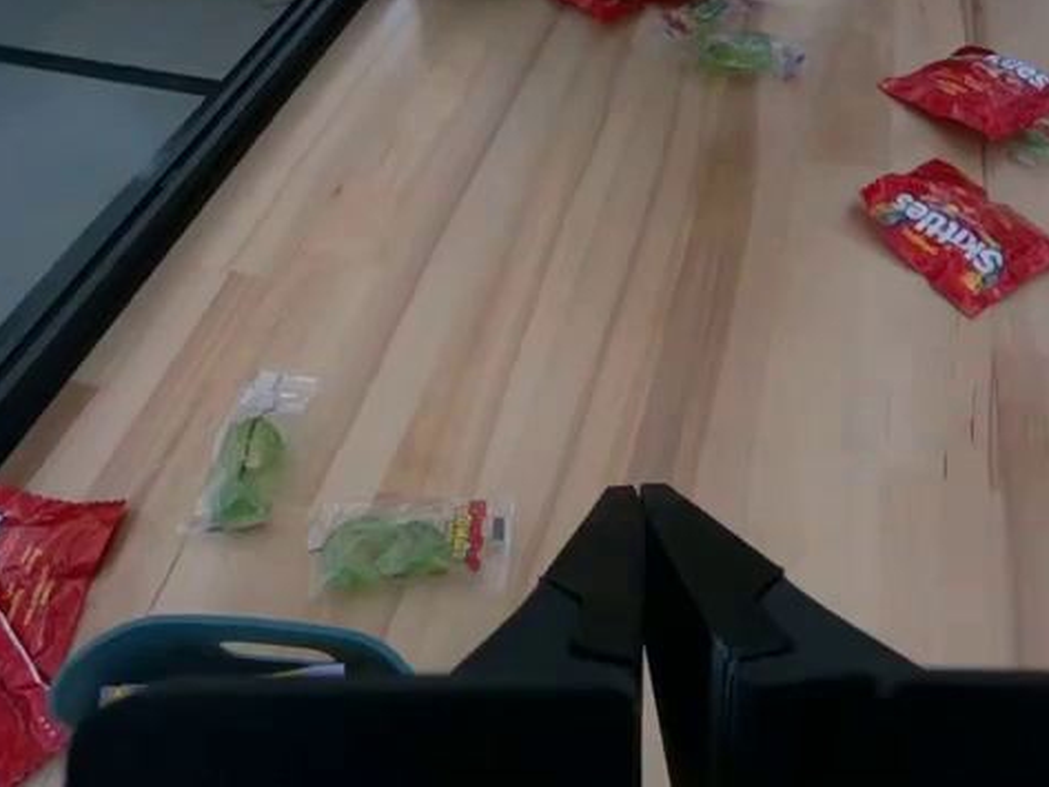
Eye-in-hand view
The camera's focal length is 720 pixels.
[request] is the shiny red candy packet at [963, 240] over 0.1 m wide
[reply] Nope
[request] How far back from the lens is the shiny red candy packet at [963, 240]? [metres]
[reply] 0.33
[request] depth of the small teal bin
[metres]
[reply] 0.19
